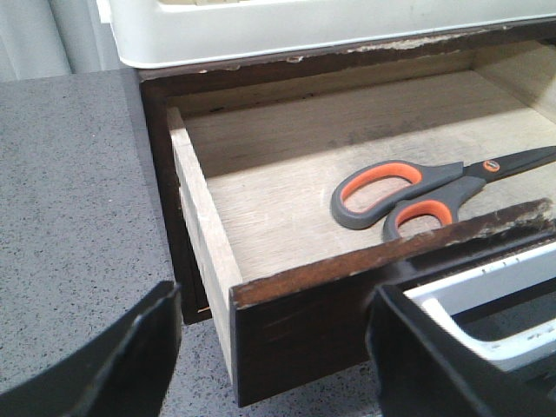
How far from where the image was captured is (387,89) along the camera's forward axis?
0.389 metres

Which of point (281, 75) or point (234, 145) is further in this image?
point (234, 145)

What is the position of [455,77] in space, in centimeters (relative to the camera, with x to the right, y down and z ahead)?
(16.8, -10.8, 41.0)

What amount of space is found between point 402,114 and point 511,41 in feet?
0.313

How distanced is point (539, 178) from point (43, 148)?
0.520 metres

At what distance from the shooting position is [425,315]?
3.76 inches

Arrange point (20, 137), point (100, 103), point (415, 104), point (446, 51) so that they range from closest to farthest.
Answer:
point (446, 51) < point (415, 104) < point (20, 137) < point (100, 103)

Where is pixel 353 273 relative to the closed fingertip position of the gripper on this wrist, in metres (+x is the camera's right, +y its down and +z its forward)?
(0.026, -0.004, 0.033)

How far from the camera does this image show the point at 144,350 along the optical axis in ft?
0.268

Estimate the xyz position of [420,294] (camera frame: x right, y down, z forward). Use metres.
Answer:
(0.055, 0.040, 0.166)

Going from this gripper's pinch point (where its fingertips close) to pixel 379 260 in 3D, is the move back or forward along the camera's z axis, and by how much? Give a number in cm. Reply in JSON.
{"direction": "forward", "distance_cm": 3.7}

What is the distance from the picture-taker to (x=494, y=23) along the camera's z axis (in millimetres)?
281

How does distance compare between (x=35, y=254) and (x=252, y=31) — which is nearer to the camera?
(x=252, y=31)

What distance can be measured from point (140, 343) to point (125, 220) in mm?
375

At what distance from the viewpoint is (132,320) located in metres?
0.087

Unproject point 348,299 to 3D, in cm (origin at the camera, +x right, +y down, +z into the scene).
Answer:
(2.6, 4.0, 15.8)

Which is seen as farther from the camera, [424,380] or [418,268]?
[418,268]

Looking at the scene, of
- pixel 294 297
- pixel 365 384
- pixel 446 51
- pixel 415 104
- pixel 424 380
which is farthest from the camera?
pixel 415 104

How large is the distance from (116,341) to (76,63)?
0.707 metres

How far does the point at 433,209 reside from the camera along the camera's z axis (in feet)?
0.884

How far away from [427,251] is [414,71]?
0.289m

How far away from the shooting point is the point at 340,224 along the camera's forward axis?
0.267m

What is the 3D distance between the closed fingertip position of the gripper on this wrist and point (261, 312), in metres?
0.028

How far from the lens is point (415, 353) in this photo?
0.278 ft

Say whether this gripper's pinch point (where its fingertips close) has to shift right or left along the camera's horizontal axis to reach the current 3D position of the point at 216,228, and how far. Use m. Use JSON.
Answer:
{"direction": "left", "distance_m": 0.026}

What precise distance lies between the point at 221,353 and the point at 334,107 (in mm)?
217

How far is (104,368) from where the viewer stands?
0.231ft
